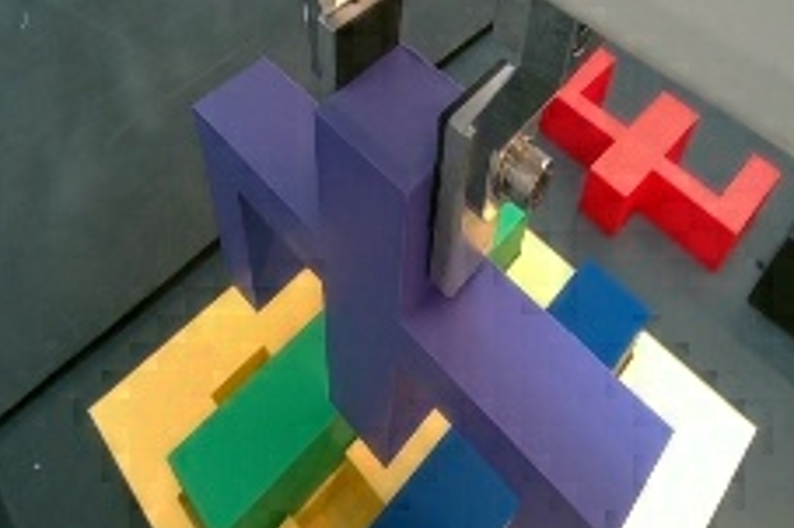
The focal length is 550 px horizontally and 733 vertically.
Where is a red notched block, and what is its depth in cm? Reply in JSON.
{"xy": [634, 166], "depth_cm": 38.1}
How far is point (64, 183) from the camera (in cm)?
32.8
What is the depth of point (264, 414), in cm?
23.5
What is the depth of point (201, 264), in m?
0.378
